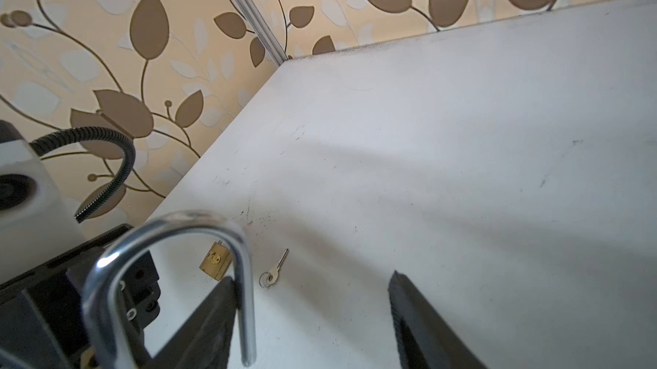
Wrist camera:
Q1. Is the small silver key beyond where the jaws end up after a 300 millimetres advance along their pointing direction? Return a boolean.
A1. false

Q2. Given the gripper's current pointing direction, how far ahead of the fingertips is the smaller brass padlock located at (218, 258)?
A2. about 191 millimetres

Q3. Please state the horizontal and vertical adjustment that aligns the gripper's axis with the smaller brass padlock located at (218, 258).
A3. 135 millimetres to the left and 206 millimetres down

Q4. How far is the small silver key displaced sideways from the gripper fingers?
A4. 56 millimetres to the left

